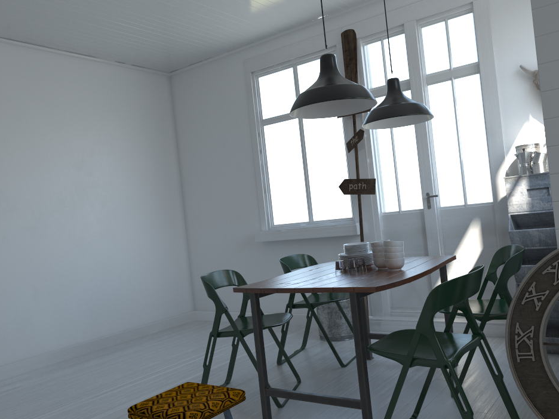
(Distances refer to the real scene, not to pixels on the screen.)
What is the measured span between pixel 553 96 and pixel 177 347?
4.75m

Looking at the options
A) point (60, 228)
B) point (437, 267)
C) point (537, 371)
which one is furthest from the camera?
point (60, 228)

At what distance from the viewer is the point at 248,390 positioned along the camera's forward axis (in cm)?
431

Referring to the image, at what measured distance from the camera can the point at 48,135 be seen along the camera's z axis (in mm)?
6198

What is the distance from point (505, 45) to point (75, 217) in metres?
5.09

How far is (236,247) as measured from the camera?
7.27 metres

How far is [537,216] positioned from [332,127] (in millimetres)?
2638

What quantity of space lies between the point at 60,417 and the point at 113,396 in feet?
1.65

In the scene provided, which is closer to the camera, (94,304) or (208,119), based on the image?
(94,304)

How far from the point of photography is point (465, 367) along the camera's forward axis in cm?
365

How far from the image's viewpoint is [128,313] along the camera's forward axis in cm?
686

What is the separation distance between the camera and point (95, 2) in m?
5.20

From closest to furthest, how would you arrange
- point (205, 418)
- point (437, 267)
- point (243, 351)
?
point (205, 418) → point (437, 267) → point (243, 351)

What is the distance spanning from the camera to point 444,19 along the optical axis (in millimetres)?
5524

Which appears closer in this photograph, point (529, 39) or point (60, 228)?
point (529, 39)

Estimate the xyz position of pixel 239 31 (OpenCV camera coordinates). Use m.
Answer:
(-0.49, -2.16, 6.43)

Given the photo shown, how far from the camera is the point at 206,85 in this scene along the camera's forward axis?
24.4 feet

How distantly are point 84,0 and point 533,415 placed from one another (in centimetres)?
513

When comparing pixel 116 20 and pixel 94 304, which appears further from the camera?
pixel 94 304

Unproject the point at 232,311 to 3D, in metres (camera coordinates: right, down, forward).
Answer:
(-0.65, 1.42, 7.37)

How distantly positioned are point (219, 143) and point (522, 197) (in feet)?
13.6

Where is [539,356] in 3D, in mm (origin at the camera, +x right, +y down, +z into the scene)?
(1368, 771, 2792)

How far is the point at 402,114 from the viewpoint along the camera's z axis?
4.57 meters
